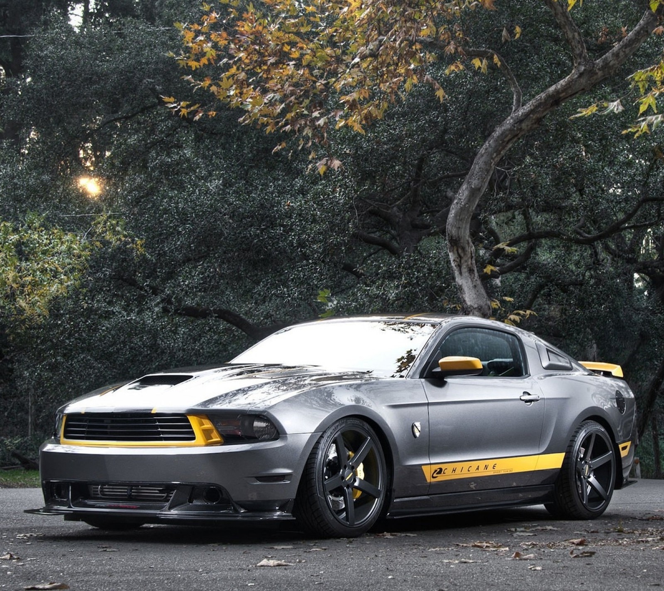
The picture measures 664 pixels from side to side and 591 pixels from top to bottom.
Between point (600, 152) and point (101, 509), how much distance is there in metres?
14.3

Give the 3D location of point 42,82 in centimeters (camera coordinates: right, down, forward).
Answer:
(-633, -465, 2312)

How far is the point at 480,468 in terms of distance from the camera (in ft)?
23.3

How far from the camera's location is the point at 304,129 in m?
14.0

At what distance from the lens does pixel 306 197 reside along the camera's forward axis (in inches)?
761

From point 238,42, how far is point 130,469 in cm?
930

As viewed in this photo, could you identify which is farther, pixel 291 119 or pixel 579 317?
pixel 579 317

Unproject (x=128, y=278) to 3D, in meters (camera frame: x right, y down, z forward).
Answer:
(-4.15, -0.35, 21.59)

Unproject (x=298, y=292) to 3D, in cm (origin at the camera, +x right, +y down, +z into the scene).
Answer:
(-62, -6, 1933)

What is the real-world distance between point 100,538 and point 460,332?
9.45 ft

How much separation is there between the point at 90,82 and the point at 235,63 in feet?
12.0

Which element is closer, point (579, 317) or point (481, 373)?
point (481, 373)

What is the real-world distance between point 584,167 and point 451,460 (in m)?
11.9

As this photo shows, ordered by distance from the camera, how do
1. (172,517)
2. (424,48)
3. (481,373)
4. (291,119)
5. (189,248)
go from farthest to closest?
(189,248) → (424,48) → (291,119) → (481,373) → (172,517)

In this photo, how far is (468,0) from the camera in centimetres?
1396

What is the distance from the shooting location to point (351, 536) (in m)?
6.13

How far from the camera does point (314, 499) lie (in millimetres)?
5906

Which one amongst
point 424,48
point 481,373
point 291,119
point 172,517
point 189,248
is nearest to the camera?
point 172,517

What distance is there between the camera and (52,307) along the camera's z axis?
21516 millimetres

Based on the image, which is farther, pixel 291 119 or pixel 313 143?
pixel 313 143

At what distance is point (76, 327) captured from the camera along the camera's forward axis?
2133cm

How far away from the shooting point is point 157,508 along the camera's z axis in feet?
19.2

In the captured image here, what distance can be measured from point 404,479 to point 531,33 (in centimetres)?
1420
